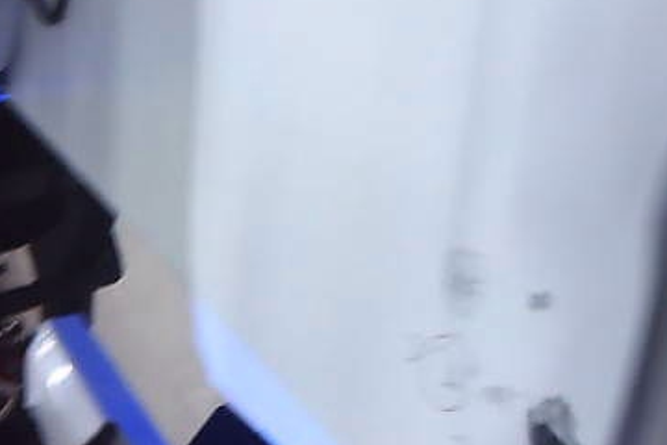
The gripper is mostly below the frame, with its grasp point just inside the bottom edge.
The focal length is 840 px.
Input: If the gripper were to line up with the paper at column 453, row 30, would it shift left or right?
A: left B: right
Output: B: right
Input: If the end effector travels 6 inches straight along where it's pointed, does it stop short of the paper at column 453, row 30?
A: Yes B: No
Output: B: No
